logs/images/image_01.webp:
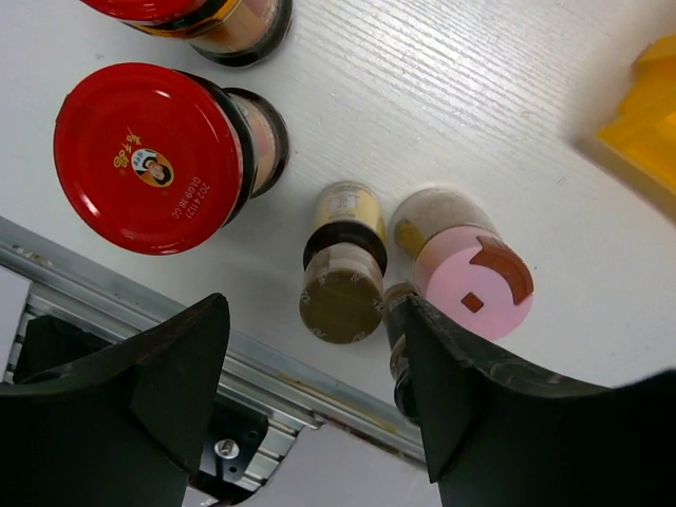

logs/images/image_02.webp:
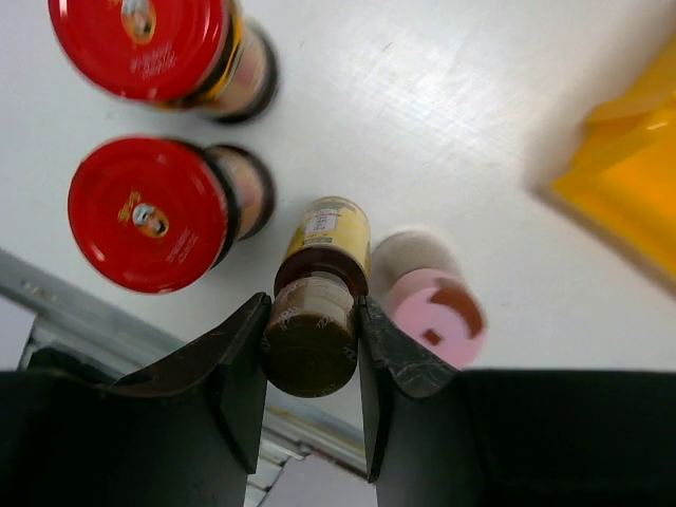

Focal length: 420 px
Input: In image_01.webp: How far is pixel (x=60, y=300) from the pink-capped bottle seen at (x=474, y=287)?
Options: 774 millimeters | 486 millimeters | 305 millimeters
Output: 305 millimeters
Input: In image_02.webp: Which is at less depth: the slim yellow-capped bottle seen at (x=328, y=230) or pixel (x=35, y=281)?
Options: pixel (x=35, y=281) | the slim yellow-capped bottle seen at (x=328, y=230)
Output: the slim yellow-capped bottle seen at (x=328, y=230)
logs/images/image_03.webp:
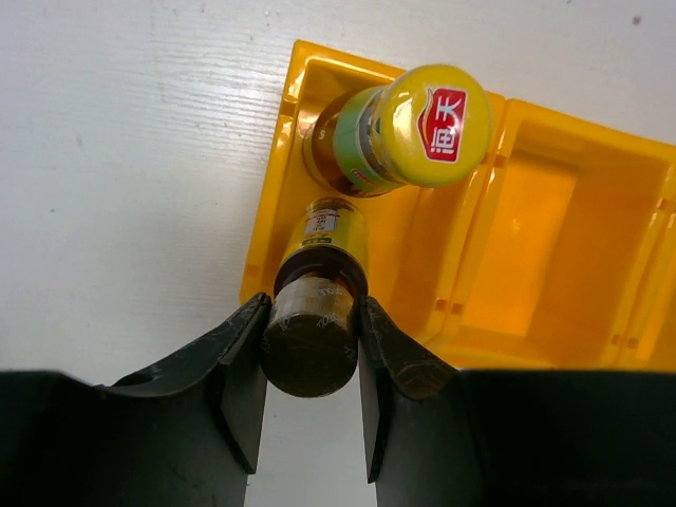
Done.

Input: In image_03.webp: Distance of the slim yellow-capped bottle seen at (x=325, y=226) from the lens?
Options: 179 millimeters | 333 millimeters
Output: 179 millimeters
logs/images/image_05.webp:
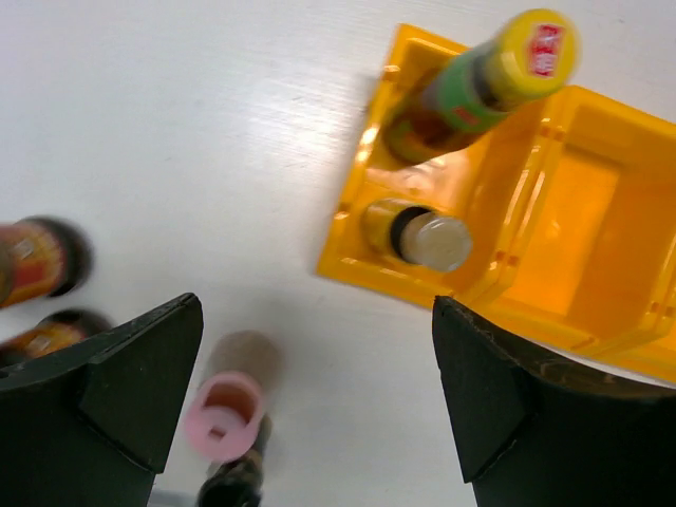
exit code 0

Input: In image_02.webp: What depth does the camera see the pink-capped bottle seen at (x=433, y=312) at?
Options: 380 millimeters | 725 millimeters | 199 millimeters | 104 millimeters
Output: 199 millimeters
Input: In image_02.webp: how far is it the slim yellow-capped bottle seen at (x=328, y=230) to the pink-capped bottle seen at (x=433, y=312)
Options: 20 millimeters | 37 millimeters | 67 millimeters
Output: 67 millimeters
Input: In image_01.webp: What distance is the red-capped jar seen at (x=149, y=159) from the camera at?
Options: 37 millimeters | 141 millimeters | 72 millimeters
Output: 141 millimeters
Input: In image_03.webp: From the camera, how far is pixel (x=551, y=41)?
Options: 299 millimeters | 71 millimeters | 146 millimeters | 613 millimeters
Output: 299 millimeters
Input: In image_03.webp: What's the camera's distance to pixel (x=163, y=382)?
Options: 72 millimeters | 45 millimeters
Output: 72 millimeters
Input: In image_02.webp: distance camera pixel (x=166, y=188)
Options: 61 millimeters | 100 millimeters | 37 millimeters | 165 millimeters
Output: 165 millimeters
